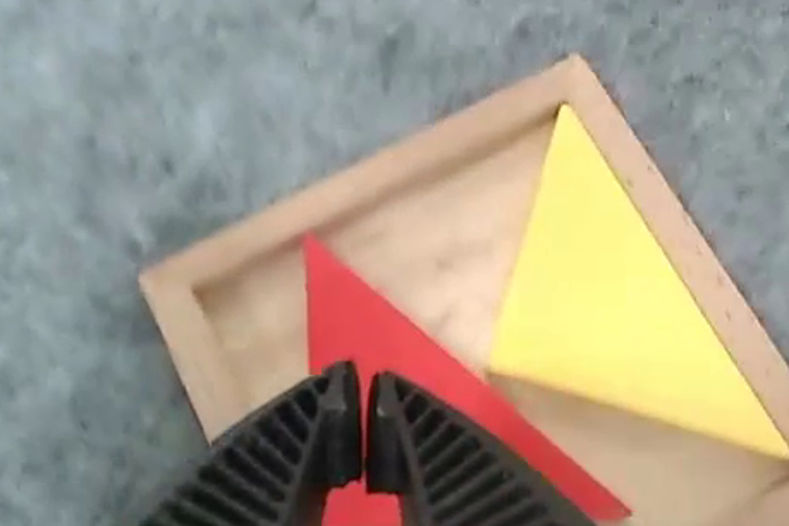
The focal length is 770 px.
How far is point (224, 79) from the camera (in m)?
0.21
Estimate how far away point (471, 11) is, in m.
0.21
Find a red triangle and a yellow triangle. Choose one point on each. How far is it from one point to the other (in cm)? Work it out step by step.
Red triangle: pixel (356, 313), depth ≈ 18.3 cm
Yellow triangle: pixel (611, 303), depth ≈ 18.0 cm
Offset across the image ≈ 5.9 cm
Depth offset = 18.3 - 18.0 = 0.3 cm
Distance = sqrt(offset across the image^2 + depth offset^2) = sqrt(5.9^2 + 0.3^2) = 5.9 cm
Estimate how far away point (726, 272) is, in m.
0.19
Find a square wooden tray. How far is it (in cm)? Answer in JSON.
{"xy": [183, 303], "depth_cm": 18.4}
